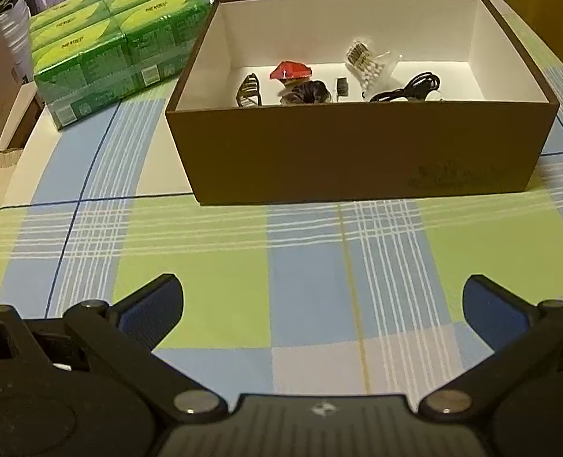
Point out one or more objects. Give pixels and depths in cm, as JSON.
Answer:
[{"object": "checked cloth", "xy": [323, 233], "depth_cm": 39.8}, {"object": "box", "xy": [363, 152], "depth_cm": 35.1}]

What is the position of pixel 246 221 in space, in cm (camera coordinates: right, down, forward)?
(-3.4, -0.7, 41.6)

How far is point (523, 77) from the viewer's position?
35.8 centimetres

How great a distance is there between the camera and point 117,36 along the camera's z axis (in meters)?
0.492

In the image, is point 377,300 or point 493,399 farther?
point 377,300

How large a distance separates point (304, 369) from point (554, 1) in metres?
0.853

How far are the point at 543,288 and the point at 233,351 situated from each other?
0.271 meters

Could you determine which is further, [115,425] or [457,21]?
[457,21]

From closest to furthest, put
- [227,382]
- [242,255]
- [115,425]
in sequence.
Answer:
[115,425]
[227,382]
[242,255]

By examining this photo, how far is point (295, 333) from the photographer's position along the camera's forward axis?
34.2 cm

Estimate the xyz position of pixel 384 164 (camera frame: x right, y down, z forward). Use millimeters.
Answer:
(87, -55, 360)

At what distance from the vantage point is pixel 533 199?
0.390 m

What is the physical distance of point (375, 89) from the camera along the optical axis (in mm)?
493

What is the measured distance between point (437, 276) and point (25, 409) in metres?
0.346

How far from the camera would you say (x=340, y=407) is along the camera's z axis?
0.207 ft

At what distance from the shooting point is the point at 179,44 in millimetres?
537

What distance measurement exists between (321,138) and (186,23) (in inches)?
12.28

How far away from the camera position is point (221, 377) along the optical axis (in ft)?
1.057
